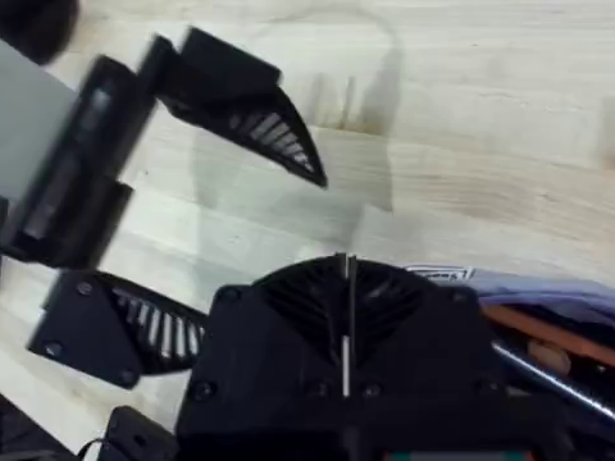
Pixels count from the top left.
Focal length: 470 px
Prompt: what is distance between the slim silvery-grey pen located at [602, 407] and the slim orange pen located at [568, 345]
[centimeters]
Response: Roughly 3.3 cm in a straight line.

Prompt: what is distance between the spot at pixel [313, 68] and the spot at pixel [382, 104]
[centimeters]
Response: Roughly 8.0 cm in a straight line.

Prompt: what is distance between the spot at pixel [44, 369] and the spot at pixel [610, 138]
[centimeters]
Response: Roughly 57.3 cm in a straight line.

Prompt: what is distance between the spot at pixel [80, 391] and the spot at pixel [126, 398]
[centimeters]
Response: Roughly 6.9 cm in a straight line.

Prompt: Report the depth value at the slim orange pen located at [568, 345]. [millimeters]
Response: Depth: 239 mm.

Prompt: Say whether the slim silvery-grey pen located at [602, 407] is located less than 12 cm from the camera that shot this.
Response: no

